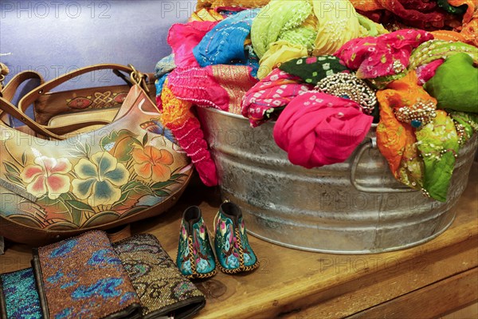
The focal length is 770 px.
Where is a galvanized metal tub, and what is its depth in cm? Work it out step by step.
Position in the image: (324, 194)
Endpoints: (217, 165), (451, 222)
Size in pixels = sqrt((451 - 217)^2 + (222 - 165)^2) = 241 px
Actual size: about 44.2 cm
Depth = focal length * actual size / size in pixels = 770 * 44.2 / 241 = 141.2 cm
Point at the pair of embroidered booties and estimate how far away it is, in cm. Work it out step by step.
Position in the image: (223, 246)
Endpoints: (178, 247), (248, 241)
Size in pixels = sqrt((248 - 178)^2 + (247 - 241)^2) = 70 px
Actual size: about 12.5 cm
Depth = focal length * actual size / size in pixels = 770 * 12.5 / 70 = 137.5 cm
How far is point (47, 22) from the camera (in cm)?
157.1
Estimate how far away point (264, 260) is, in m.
1.433
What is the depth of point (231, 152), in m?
1.439
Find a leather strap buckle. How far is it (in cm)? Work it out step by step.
Position in the image: (139, 78)
Endpoints: (128, 64), (148, 92)
Size in pixels = sqrt((148 - 128)^2 + (92 - 64)^2) = 34 px
Actual size: about 7.0 cm
Depth = focal length * actual size / size in pixels = 770 * 7.0 / 34 = 158.5 cm
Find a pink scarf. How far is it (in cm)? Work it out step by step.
Position in the image: (320, 129)
Endpoints: (274, 136), (371, 121)
Size in pixels = sqrt((371 - 274)^2 + (136 - 121)^2) = 98 px
Actual size: about 15.4 cm
Depth = focal length * actual size / size in pixels = 770 * 15.4 / 98 = 121.0 cm
